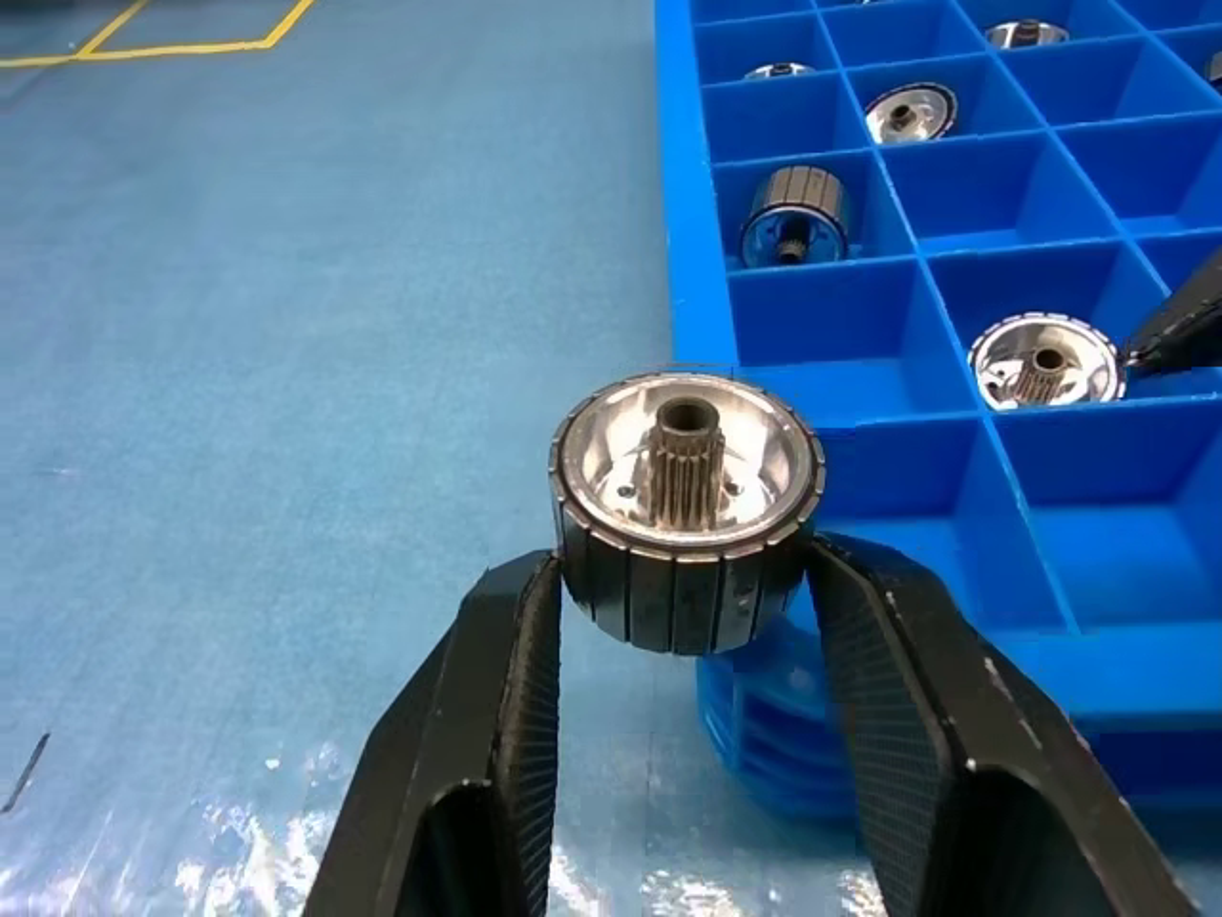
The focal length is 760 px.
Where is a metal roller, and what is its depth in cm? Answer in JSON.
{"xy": [684, 472], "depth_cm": 9.1}
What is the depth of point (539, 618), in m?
0.08
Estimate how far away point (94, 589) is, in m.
0.20
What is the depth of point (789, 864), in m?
0.14
